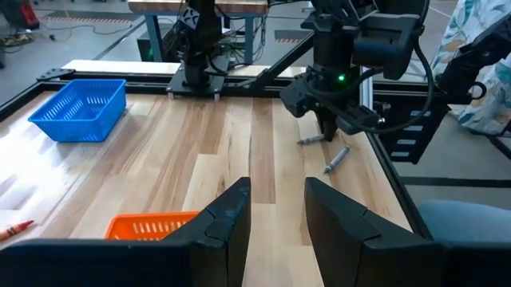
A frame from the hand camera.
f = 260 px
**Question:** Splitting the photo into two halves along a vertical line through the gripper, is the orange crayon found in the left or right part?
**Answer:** left

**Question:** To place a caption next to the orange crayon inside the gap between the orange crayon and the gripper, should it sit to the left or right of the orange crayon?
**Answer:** right

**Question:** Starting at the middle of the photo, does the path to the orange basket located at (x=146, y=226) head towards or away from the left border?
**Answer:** towards

